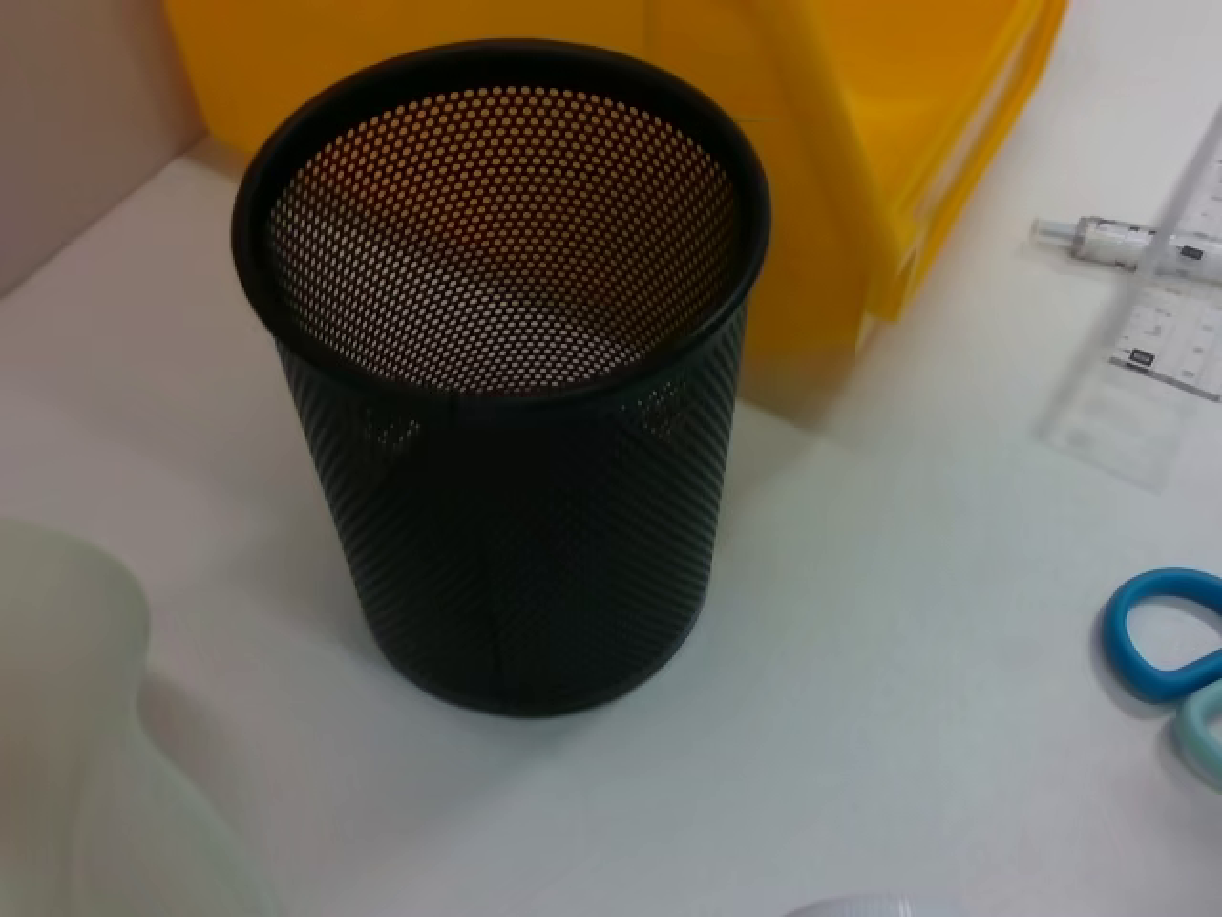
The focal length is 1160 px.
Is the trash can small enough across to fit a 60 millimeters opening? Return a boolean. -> false
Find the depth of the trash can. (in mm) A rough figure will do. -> 235
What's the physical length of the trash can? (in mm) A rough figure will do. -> 127
